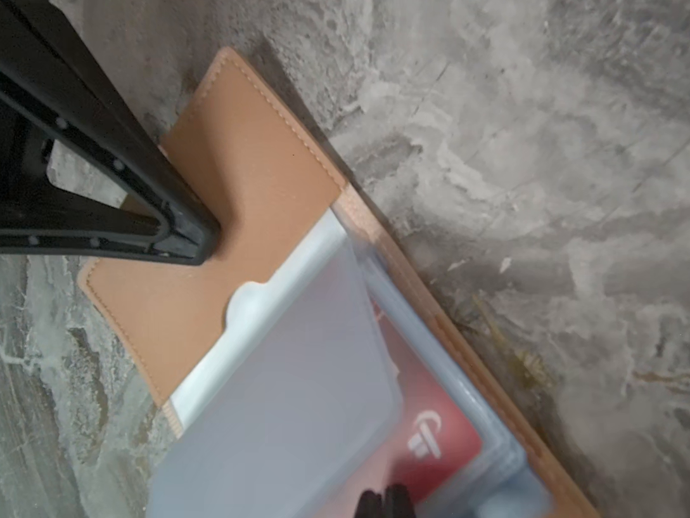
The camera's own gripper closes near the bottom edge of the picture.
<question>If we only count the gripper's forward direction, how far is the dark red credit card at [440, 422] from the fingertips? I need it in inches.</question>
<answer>about 0.3 inches</answer>
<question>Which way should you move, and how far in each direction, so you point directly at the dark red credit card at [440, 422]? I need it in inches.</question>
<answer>right by 0.6 inches, then up by 0.7 inches</answer>
